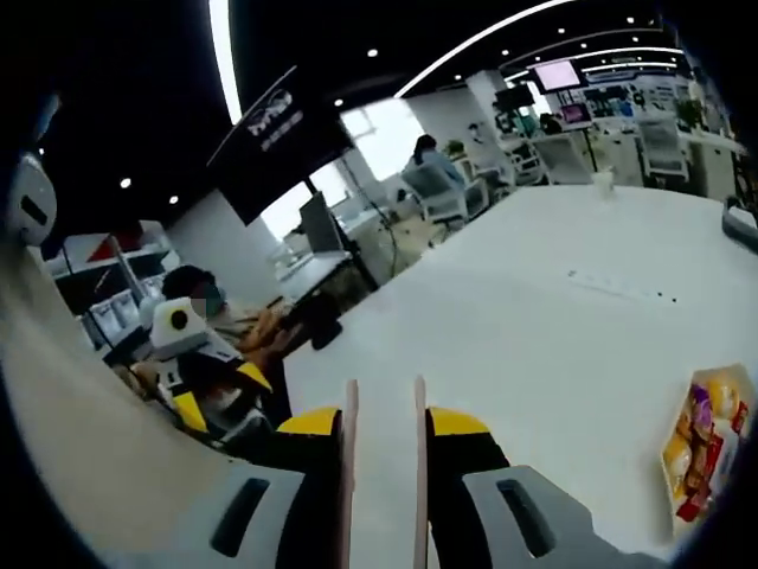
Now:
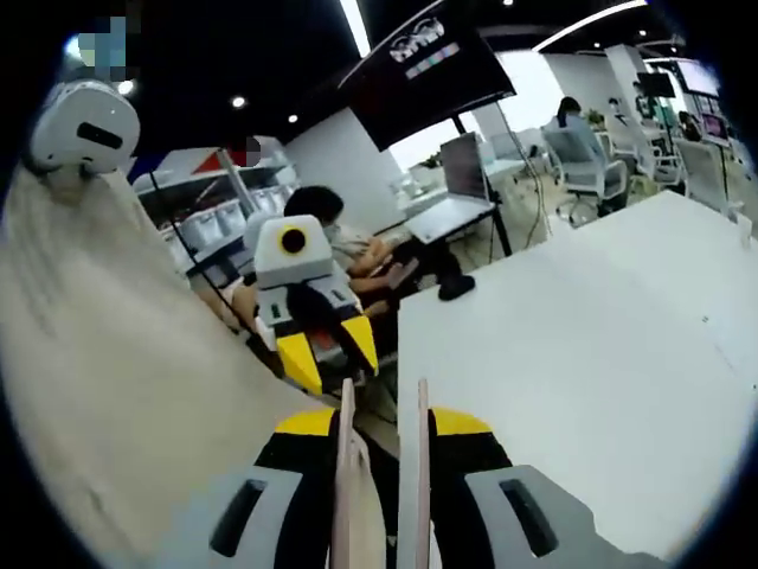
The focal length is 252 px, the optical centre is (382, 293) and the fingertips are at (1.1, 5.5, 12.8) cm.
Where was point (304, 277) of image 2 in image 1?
[191, 347]
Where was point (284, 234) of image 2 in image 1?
[172, 314]
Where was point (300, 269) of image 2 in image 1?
[186, 341]
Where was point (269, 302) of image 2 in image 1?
[166, 371]
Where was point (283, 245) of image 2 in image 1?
[172, 324]
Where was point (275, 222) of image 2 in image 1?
[163, 305]
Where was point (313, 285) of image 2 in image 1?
[200, 351]
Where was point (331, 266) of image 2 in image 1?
[209, 335]
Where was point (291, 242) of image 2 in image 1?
[177, 321]
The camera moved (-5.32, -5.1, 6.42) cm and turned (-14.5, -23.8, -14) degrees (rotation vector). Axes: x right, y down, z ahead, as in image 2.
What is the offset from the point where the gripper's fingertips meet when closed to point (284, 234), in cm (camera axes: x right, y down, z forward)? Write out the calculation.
Match in image 1: (172, 314)
Lens distortion: too large to triangulate
Depth ≈ 21.9 cm
Right of the camera ≈ -9.1 cm
Down from the camera ≈ -5.6 cm
From the fingertips = (right, down, depth) − fingertips = (-9.1, -5.6, 21.9) − (1.1, 5.5, 12.8) = (-10.2, -11.1, 9.1) cm
If I closed now, would that point be between the fingertips? no
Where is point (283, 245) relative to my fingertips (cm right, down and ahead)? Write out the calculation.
Match in image 1: (172, 324)
Lens distortion: too large to triangulate
Depth ≈ 22.1 cm
Right of the camera ≈ -9.3 cm
Down from the camera ≈ -4.5 cm
From the fingertips = (right, down, depth) − fingertips = (-9.3, -4.5, 22.1) − (1.1, 5.5, 12.8) = (-10.4, -10.0, 9.3) cm
If I closed now, would that point be between the fingertips? no
